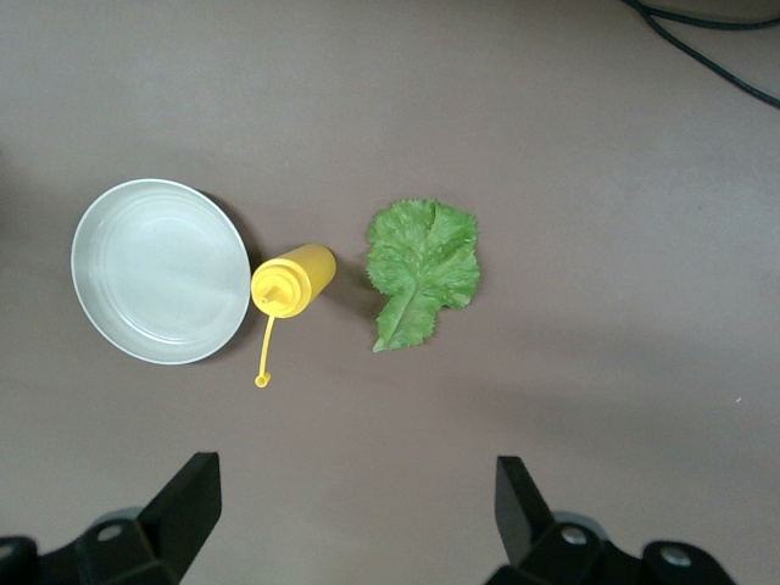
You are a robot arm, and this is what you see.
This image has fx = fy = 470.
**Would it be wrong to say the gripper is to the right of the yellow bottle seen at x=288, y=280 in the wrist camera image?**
no

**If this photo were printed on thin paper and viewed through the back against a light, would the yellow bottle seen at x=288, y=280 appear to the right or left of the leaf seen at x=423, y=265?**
right

